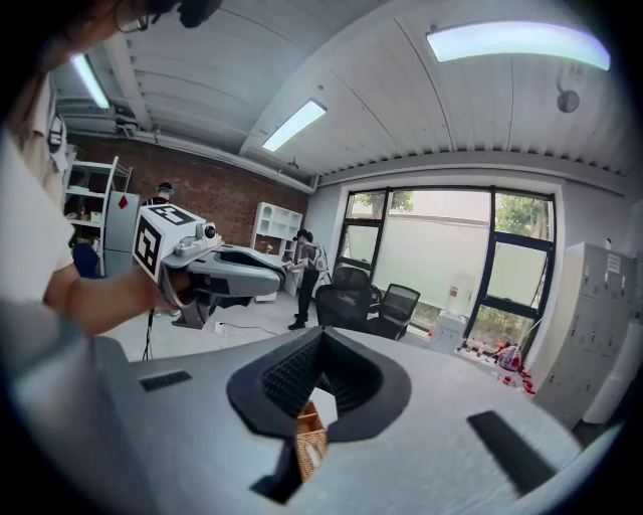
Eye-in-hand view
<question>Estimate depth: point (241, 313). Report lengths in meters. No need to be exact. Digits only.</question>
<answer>2.15</answer>
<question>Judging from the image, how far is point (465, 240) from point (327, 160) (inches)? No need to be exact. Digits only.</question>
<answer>108</answer>
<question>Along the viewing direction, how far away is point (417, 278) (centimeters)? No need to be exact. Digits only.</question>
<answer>217</answer>
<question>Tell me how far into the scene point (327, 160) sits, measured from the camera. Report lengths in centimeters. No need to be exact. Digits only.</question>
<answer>271</answer>
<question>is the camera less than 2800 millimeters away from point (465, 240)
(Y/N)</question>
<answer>Y.</answer>
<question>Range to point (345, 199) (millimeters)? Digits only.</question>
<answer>3260</answer>
